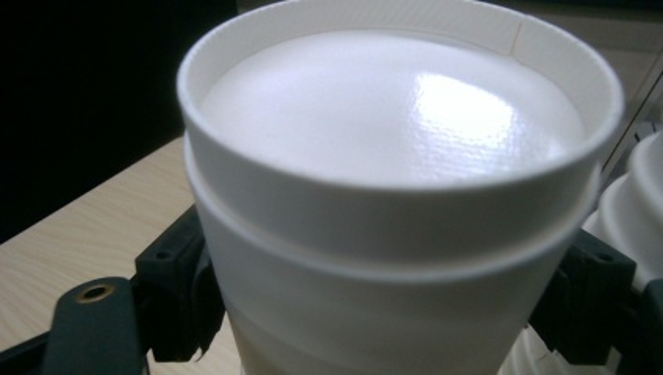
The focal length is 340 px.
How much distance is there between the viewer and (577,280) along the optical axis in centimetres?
6.9

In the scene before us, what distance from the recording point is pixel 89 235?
1.362 feet

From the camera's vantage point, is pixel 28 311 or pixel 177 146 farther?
pixel 177 146

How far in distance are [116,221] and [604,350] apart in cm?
49.2

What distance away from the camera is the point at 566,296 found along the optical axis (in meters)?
0.07

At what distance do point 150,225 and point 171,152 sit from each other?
0.17m

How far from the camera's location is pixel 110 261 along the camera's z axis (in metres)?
0.38

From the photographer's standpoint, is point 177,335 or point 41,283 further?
point 41,283

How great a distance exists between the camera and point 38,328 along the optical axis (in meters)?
0.32

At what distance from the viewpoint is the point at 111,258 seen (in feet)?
1.27

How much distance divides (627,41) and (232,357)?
58.95 inches

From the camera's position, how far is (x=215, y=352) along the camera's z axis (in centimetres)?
30.1

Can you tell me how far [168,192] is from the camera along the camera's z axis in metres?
0.47

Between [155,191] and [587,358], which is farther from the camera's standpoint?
[155,191]

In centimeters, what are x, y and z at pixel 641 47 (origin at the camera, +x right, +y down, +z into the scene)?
(102.5, -46.1, 111.6)

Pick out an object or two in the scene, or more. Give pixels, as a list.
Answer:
- white paper cup (391,194)

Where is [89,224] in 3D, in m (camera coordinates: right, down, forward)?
(-0.307, 0.047, 0.429)

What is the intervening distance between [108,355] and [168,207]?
443mm
